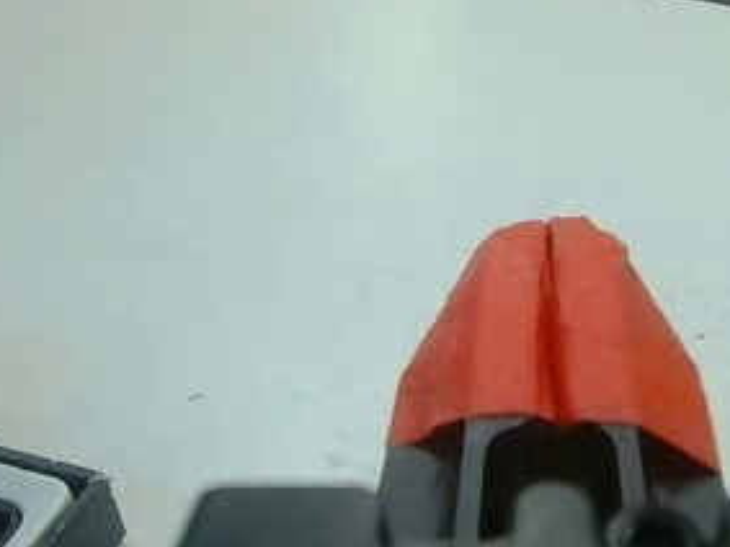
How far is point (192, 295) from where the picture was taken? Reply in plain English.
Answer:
That's 25.7 cm.
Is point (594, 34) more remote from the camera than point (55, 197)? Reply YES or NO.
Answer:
YES
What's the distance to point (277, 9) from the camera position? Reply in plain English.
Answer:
That's 48.7 cm.
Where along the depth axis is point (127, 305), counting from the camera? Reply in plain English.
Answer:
The depth is 25.3 cm.
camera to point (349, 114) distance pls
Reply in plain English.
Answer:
Roughly 36.7 cm from the viewpoint.
